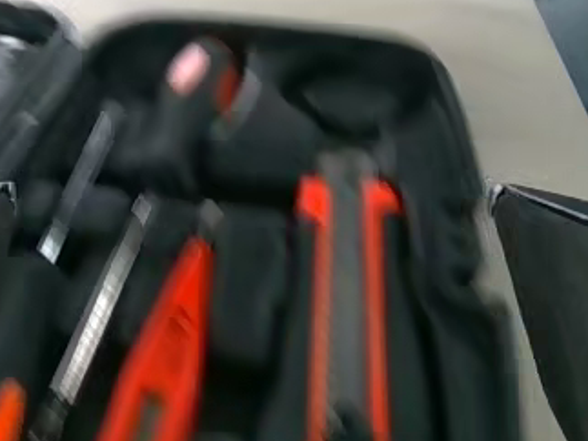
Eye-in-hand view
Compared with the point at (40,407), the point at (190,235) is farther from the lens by 0.042 m.
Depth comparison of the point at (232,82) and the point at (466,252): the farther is the point at (232,82).
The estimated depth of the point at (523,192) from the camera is 0.102 m.
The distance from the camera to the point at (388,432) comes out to 0.167 m.
